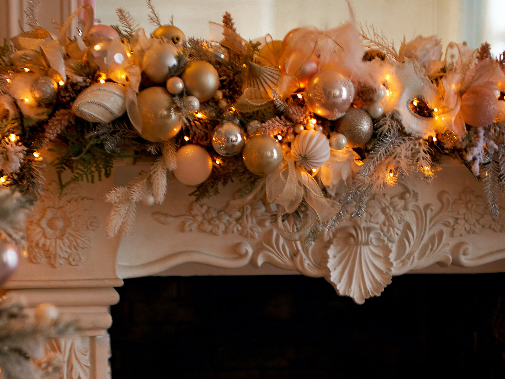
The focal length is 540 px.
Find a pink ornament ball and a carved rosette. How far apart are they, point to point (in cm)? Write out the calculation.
Pink ornament ball: pixel (479, 106), depth: about 105.8 cm
Carved rosette: pixel (61, 227), depth: about 115.4 cm
Gap in the image plane: about 88.8 cm
Depth gap = 115.4 - 105.8 = 9.6 cm
Total distance = sqrt(gap in the image plane^2 + depth gap^2) = sqrt(88.8^2 + 9.6^2) = 89.3 cm
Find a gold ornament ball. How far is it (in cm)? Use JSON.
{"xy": [158, 115], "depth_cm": 97.9}
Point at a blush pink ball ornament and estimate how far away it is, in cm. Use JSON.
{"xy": [329, 94], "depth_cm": 99.3}
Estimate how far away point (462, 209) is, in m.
1.284
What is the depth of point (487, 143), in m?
1.100
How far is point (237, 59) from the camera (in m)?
1.103
